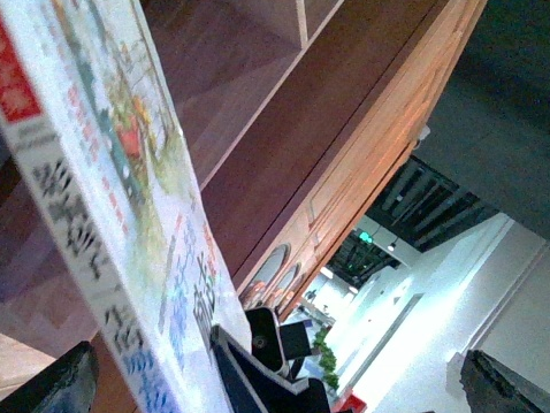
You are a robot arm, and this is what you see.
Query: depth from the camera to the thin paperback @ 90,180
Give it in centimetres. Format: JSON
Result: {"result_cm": 9}
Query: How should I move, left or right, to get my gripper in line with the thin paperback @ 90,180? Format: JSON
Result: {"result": "left"}
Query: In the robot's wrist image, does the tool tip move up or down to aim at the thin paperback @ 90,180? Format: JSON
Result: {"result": "up"}
